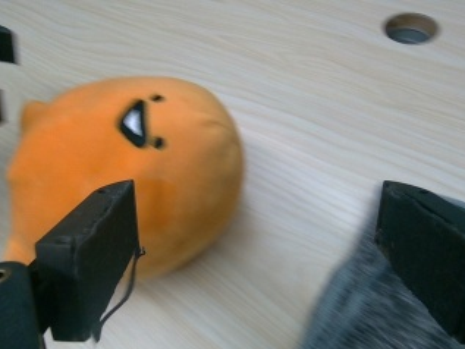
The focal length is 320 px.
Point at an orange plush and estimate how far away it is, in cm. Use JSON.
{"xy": [143, 129], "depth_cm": 15.3}
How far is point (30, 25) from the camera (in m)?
0.425
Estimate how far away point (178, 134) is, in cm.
15.5
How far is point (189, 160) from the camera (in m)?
0.156
